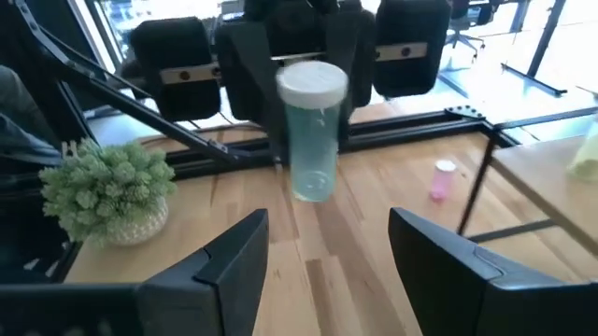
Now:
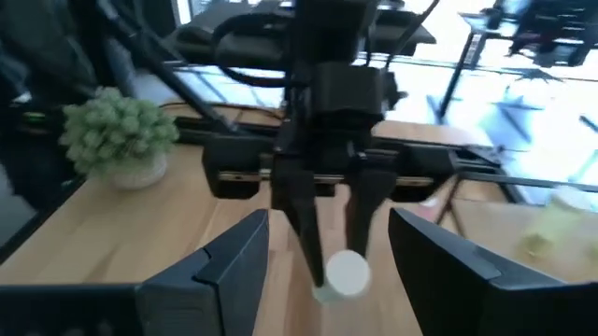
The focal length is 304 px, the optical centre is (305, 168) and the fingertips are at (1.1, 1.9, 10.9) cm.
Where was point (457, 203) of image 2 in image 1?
[497, 155]
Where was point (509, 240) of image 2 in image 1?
[561, 173]
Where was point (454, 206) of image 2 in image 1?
[495, 158]
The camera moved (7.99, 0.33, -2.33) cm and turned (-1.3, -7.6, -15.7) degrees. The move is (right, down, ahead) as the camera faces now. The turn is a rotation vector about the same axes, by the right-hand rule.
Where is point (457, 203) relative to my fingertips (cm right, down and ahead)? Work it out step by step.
Match in image 1: (497, 155)
Lens distortion: small
Corrected for the turn = (497, 155) rotated by (1.3, 7.6, 15.7) degrees = (555, 210)
Shift in x = 555 - 457 = 98 px
Pixels from centre = 555 - 305 = 250 px
Depth = (focal length * move right - pixels from centre * move ahead) / shift = (304 * 7.99 - 250 * (-2.33)) / 98 = (2428.96 - (-582.5)) / 98 = 3011.46 / 98 = 30.7 cm
Right of the camera = (x - centre x) * depth / focal length = (457 - 305) * 30.7 / 304 = 15.3 cm
Down from the camera = (y - centre y) * depth / focal length = (203 - 168) * 30.7 / 304 = 3.5 cm
Offset = (right, down, depth) - fingertips = (15.3, 3.5, 30.7) - (1.1, 1.9, 10.9) = (14.2, 1.6, 19.8) cm
Between the fingers? no
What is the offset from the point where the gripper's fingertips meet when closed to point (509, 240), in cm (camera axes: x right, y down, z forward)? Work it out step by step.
Match in image 1: (561, 173)
Lens distortion: small
Corrected for the turn = (561, 173) rotated by (1.3, 7.6, 15.7) degrees = (626, 250)
Shift in x = 626 - 509 = 117 px
Pixels from centre = 626 - 305 = 321 px
Depth = (focal length * move right - pixels from centre * move ahead) / shift = (304 * 7.99 - 321 * (-2.33)) / 117 = (2428.96 - (-747.93)) / 117 = 3176.89 / 117 = 27.2 cm
Right of the camera ~ 18.5 cm
Down from the camera ~ 6.5 cm
Offset = (right, down, depth) - fingertips = (18.5, 6.5, 27.2) - (1.1, 1.9, 10.9) = (17.4, 4.6, 16.3) cm
Between the fingers? no
